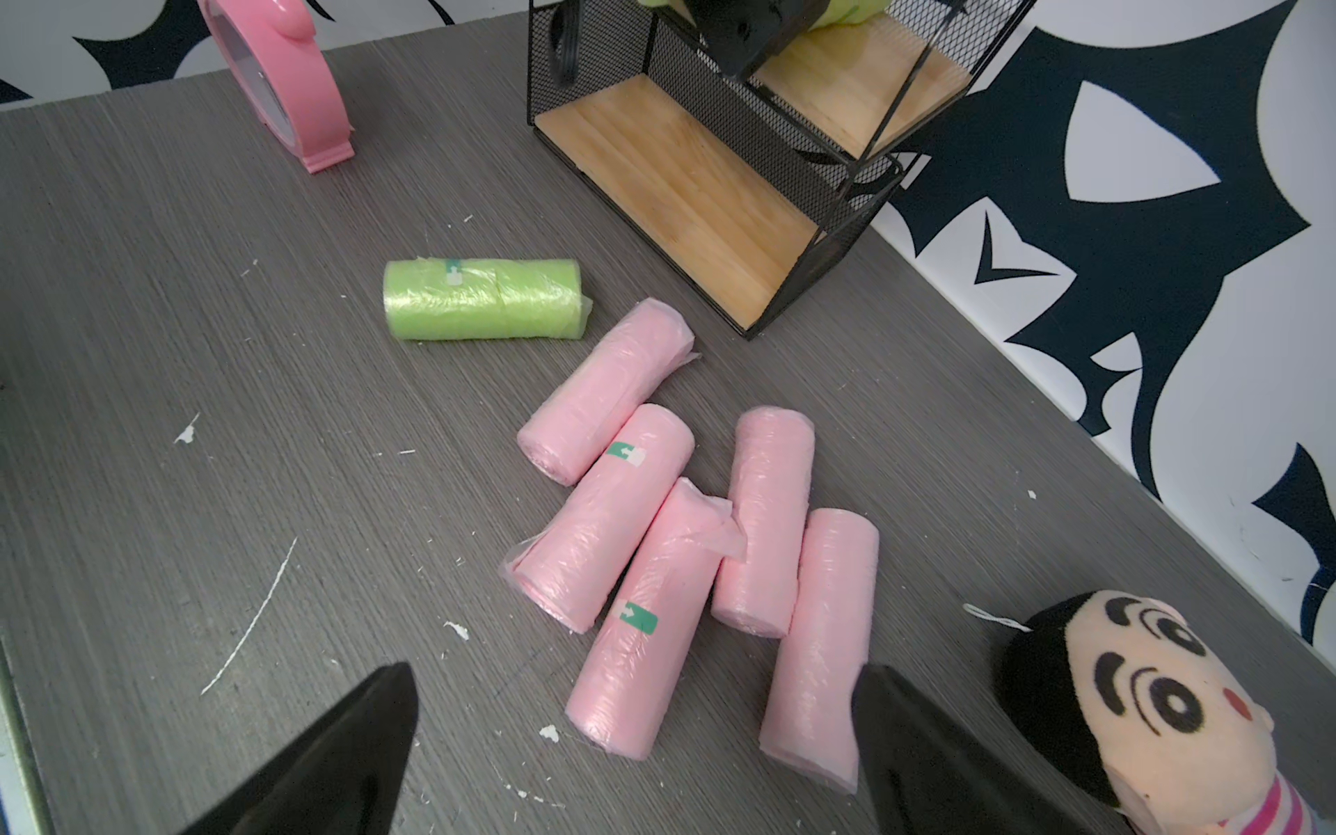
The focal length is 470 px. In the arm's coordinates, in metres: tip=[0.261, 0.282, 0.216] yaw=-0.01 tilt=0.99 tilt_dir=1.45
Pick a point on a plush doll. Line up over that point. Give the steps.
Plush doll: pixel (1115, 691)
Going straight down, the gripper lands at: (589, 699)
Gap right in the picture: about 0.278 m
Gap up in the picture: about 0.007 m
Picture right, in the arm's axes = (cos(yaw), sin(yaw)) = (cos(-0.01), sin(-0.01)) = (1.000, -0.010)
Picture up, in the arm's axes = (-sin(yaw), cos(yaw)) = (0.010, 1.000)
Move = gap right * picture right + gap up * picture up = 0.278 * (1.000, -0.010) + 0.007 * (0.010, 1.000) = (0.278, 0.004) m
Target = tip + move = (0.261, 0.282) + (0.278, 0.004) = (0.539, 0.286) m
Length of the move = sqrt(0.278^2 + 0.004^2) = 0.278 m
Lined up before the move (within 0.02 m)? 0.278 >= 0.02, so no
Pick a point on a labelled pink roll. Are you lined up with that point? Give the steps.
Labelled pink roll: pixel (633, 665)
Going straight down, the gripper lands at: (589, 699)
Gap right in the picture: about 0.021 m
Gap up in the picture: about 0.014 m
Picture right, in the arm's axes = (cos(yaw), sin(yaw)) = (cos(-0.01), sin(-0.01)) = (1.000, -0.010)
Picture up, in the arm's axes = (-sin(yaw), cos(yaw)) = (0.010, 1.000)
Move = gap right * picture right + gap up * picture up = 0.021 * (1.000, -0.010) + 0.014 * (0.010, 1.000) = (0.021, 0.014) m
Target = tip + move = (0.261, 0.282) + (0.021, 0.014) = (0.282, 0.296) m
Length of the move = sqrt(0.021^2 + 0.014^2) = 0.025 m
Lined up (within 0.02 m)? 0.025 >= 0.02, so no
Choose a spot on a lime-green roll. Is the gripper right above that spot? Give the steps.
Lime-green roll: pixel (447, 297)
Going straight down, the gripper lands at: (589, 699)
Gap right in the picture: about -0.112 m
Gap up in the picture: about 0.221 m
Picture right, in the arm's axes = (cos(yaw), sin(yaw)) = (cos(-0.01), sin(-0.01)) = (1.000, -0.010)
Picture up, in the arm's axes = (-sin(yaw), cos(yaw)) = (0.010, 1.000)
Move = gap right * picture right + gap up * picture up = -0.112 * (1.000, -0.010) + 0.221 * (0.010, 1.000) = (-0.110, 0.222) m
Target = tip + move = (0.261, 0.282) + (-0.110, 0.222) = (0.151, 0.504) m
Length of the move = sqrt((-0.110)^2 + 0.222^2) = 0.248 m
Lined up (within 0.02 m)? 0.248 >= 0.02, so no
